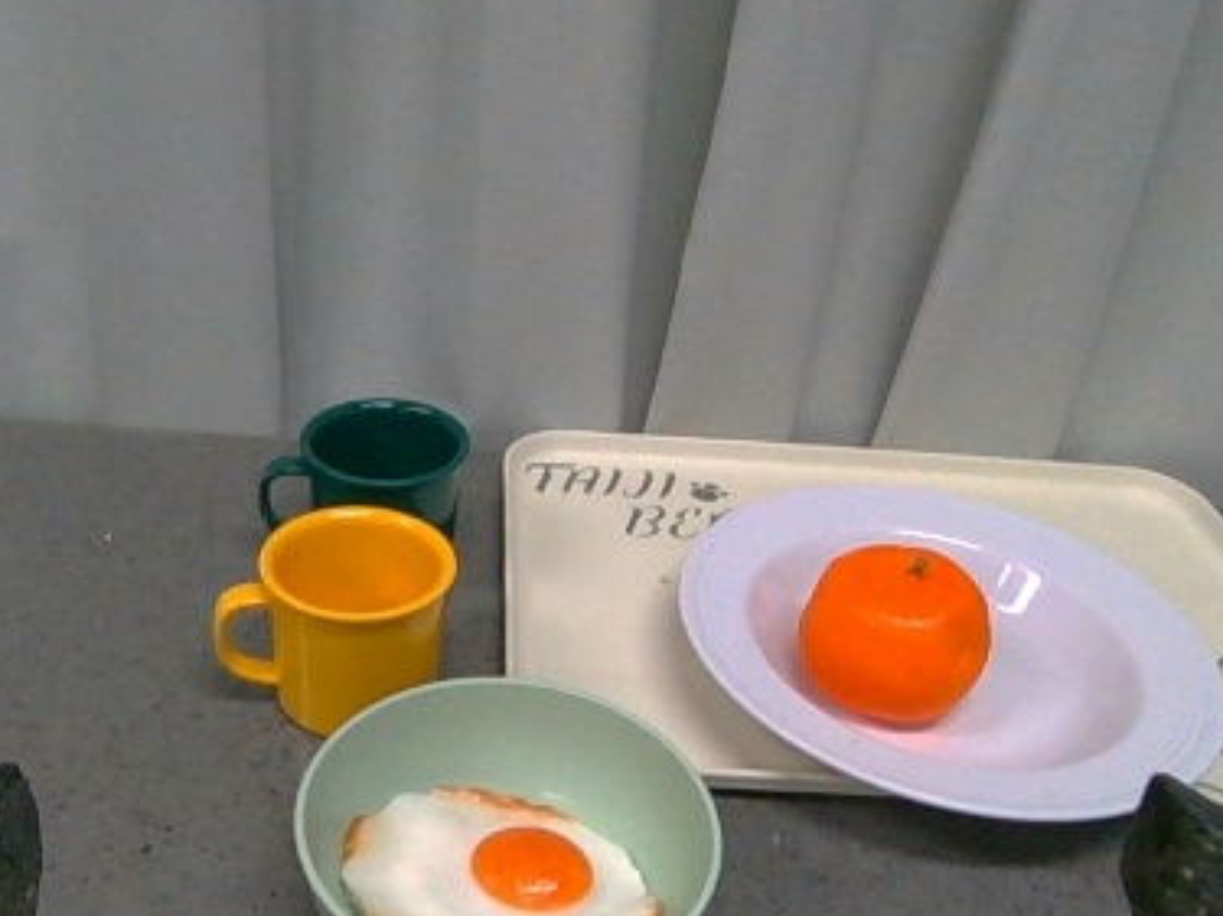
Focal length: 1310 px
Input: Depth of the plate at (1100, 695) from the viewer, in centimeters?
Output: Looks like 56.5 centimeters.
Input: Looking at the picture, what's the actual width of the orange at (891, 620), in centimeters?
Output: Maybe 7.3 centimeters.
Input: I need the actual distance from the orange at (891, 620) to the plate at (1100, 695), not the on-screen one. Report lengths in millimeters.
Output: 129 millimeters or so.
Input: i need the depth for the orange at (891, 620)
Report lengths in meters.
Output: The depth is 0.508 meters.
